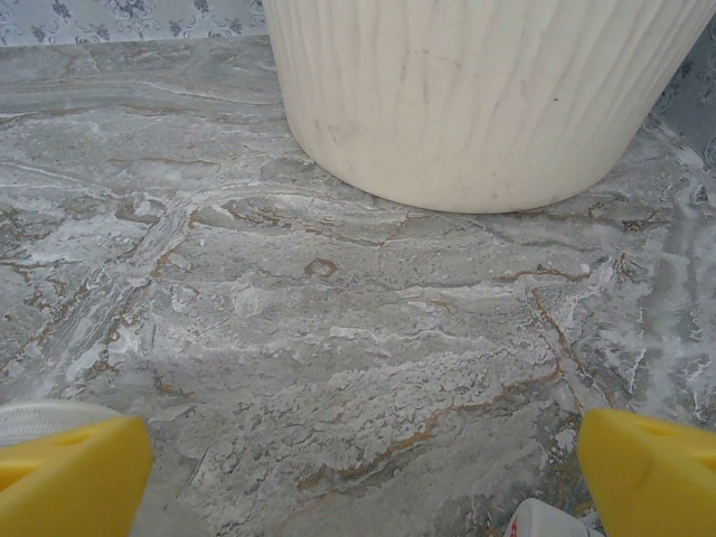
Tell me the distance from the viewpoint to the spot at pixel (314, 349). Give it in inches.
roughly 6.9 in
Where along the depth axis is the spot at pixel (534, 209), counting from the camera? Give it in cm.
roughly 22.9 cm
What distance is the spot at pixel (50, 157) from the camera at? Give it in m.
roughly 0.258 m
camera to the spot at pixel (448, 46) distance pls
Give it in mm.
roughly 156 mm
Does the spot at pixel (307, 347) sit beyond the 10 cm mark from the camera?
yes
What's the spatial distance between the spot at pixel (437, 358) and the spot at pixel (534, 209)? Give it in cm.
roughly 10.6 cm
